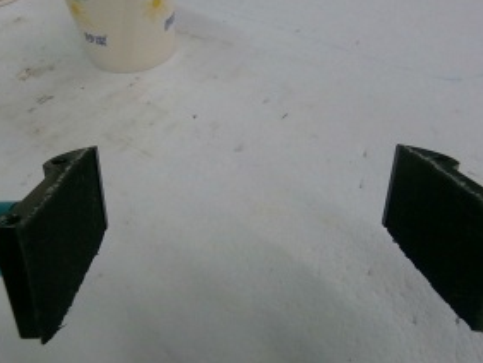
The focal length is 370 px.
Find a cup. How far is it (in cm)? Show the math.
Location: (124, 21)
Opposite edges: (77, 28), (173, 28)
Size in the image = 173 - 77 = 96 px
True size ~ 5.1 cm
Distance from the camera = focal length * true size / size in the image = 370 * 5.1 / 96 = 19.7 cm
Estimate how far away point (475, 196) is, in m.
0.077
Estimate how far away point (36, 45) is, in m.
0.239
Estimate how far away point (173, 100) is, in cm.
19.5
